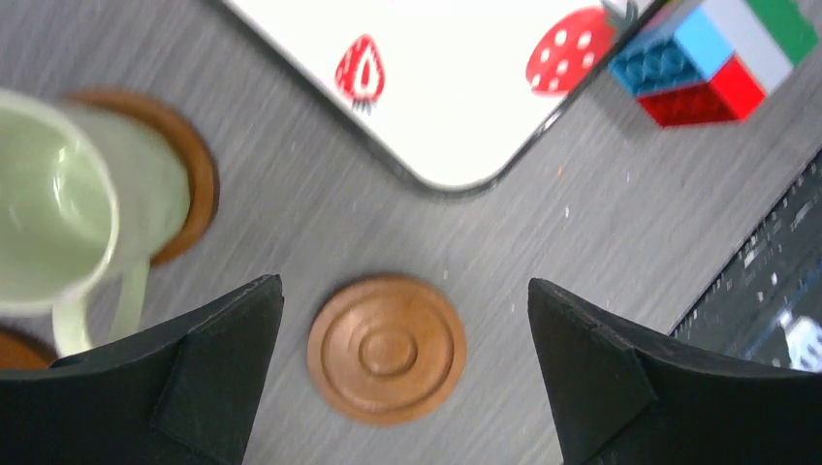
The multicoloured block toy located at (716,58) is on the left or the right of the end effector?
right
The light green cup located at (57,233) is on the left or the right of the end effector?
left
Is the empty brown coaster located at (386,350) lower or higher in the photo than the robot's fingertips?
lower
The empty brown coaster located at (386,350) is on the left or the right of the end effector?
left
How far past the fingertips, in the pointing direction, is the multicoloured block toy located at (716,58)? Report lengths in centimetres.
12.9
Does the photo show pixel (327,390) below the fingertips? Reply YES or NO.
YES
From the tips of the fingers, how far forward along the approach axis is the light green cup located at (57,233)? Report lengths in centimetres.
6.2
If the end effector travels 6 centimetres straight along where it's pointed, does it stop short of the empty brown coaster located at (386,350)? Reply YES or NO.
NO
